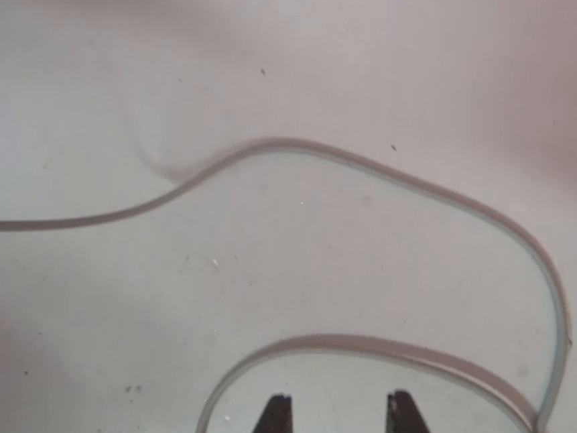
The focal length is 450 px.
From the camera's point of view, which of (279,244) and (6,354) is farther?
(6,354)

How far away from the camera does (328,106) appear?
0.208 m

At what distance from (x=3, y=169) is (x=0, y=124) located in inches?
0.89

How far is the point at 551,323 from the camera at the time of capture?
184 millimetres

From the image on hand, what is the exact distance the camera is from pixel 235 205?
0.219 meters

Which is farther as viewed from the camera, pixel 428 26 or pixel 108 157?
pixel 108 157

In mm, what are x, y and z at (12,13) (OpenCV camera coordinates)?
(-147, -104, 251)

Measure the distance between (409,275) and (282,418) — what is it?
122 mm

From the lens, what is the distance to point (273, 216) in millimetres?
214

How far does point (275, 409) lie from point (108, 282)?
0.164m

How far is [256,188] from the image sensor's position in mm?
216

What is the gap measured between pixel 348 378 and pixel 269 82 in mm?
132

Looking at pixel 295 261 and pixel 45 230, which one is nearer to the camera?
pixel 295 261

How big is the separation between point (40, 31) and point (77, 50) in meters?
0.025

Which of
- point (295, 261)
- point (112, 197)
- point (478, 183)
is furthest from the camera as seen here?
point (112, 197)

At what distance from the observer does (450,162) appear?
194 mm

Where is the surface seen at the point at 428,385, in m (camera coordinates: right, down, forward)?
(0.061, 0.067, 0.196)

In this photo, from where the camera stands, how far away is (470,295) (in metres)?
0.192

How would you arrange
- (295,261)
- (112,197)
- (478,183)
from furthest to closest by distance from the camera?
(112,197) → (295,261) → (478,183)

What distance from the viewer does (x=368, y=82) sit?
20.3 centimetres

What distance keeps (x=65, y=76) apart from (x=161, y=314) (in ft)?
0.411

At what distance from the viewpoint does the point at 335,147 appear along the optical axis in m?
0.207

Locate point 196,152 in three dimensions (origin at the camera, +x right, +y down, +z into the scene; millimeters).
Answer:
(-43, -30, 224)
